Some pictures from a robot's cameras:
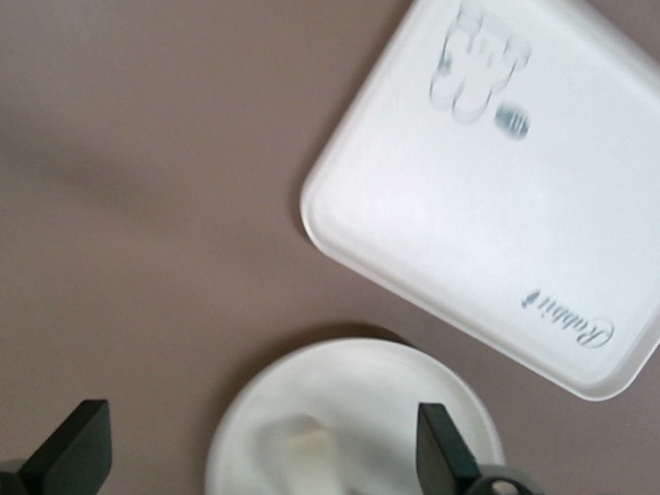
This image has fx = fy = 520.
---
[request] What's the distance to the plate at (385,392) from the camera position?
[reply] Estimated at 15.2 inches.
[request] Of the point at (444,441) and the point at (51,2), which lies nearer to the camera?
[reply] The point at (444,441) is nearer.
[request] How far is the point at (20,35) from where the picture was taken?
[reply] Maybe 11.1 inches.
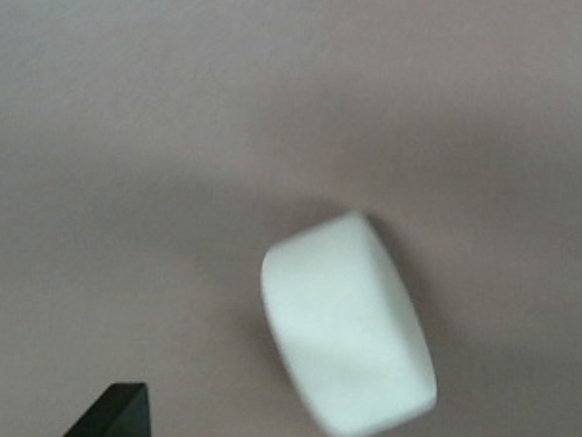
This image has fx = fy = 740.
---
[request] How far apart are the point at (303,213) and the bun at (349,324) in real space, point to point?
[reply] It comes to 1.7 inches.
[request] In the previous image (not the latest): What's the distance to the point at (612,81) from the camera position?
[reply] Approximately 14.7 inches.
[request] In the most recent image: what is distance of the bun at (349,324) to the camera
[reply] Approximately 8.4 inches.
